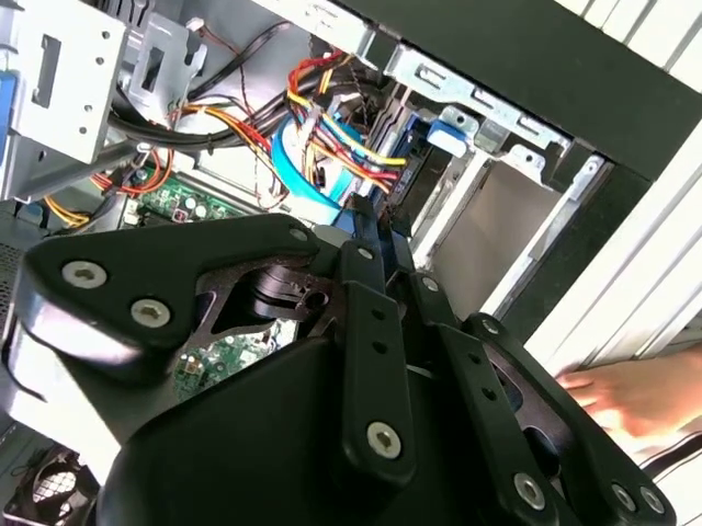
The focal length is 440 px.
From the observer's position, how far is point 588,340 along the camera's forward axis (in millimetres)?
420

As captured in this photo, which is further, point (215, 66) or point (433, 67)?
point (215, 66)

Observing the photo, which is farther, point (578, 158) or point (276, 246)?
point (578, 158)

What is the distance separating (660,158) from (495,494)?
6.81 inches

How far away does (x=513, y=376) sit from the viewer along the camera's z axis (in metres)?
0.11

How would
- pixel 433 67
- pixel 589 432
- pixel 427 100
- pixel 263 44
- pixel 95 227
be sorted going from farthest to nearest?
pixel 95 227 > pixel 263 44 > pixel 427 100 > pixel 433 67 > pixel 589 432

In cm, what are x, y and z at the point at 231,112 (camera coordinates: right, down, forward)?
(-8.8, -11.1, 32.3)

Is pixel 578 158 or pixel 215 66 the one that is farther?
pixel 215 66

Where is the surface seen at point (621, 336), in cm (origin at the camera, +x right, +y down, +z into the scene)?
(26.4, 7.4, 41.8)

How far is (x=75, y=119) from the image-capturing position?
18.1 centimetres

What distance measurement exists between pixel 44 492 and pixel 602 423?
1.533 feet

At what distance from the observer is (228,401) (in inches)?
2.63

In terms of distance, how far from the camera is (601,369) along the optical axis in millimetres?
423

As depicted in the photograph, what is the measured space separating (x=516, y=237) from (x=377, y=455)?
0.677 feet

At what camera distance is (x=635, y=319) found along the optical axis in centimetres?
41.0

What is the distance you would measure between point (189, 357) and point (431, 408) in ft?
1.21

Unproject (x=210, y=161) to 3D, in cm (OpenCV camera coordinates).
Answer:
(-11.1, -7.9, 34.5)

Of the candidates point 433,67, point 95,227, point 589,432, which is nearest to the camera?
point 589,432

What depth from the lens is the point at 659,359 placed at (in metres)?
0.42

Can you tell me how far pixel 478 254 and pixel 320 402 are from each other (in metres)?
0.24

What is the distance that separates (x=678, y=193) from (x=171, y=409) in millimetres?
431

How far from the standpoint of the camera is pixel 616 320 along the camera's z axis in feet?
1.35

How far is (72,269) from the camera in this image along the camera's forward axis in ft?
0.23
